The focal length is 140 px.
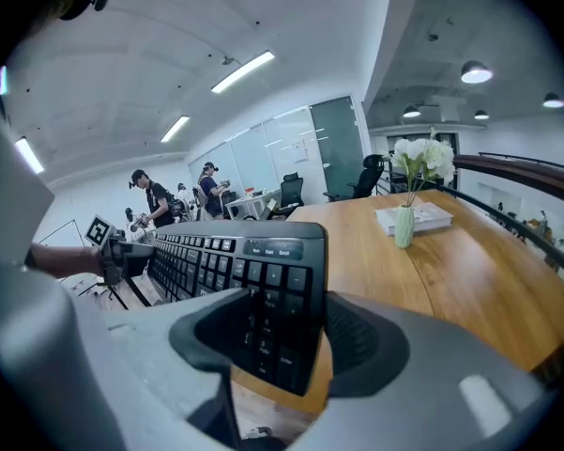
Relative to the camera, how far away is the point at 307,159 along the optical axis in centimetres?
297.1

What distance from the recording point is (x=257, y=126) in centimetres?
304.6

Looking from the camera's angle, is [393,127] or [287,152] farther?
[393,127]

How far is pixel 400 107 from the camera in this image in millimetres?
3018

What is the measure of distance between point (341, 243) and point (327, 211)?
372mm

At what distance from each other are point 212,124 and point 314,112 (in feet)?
9.709

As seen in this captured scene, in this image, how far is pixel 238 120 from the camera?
3131 millimetres

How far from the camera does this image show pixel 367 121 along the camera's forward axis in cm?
390.5

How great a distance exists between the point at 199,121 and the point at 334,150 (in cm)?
393.2

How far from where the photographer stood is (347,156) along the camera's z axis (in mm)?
2652

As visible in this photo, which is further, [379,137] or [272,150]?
[379,137]

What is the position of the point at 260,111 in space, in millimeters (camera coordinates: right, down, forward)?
(-543, -2762, 2858)

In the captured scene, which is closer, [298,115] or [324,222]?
[324,222]

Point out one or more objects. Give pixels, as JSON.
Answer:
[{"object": "keyboard", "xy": [240, 264]}]

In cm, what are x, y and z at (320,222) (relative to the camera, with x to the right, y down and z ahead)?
(19.7, -1.6, 71.0)

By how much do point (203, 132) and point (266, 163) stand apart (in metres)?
2.518

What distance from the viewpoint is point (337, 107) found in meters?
2.298

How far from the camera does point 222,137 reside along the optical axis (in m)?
3.495
